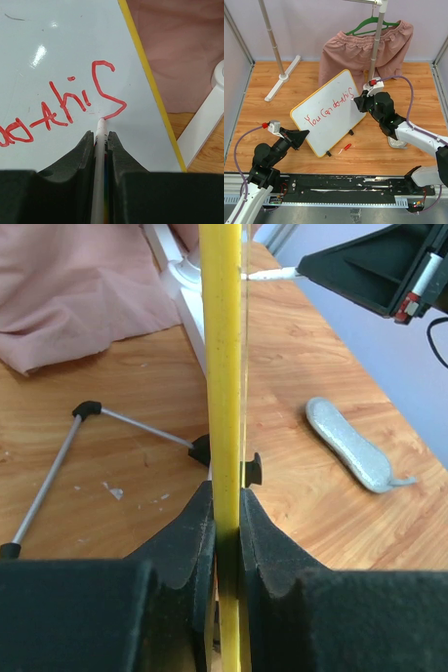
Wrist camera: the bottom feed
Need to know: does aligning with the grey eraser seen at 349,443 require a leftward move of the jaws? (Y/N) N
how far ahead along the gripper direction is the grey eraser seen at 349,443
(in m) about 0.267 m
